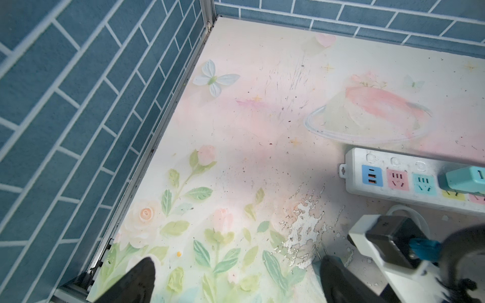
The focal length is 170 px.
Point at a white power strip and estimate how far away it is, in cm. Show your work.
Position in the image: (367, 180)
Opposite edges: (409, 203), (417, 157)
Apparent size = sqrt((417 - 409)**2 + (203 - 157)**2) = 47 px
True size ~ 8.4 cm
Distance = focal length * true size / apparent size = 170 * 8.4 / 47 = 30.4 cm
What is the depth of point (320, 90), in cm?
41.5
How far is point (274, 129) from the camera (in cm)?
38.3
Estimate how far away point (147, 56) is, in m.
0.371
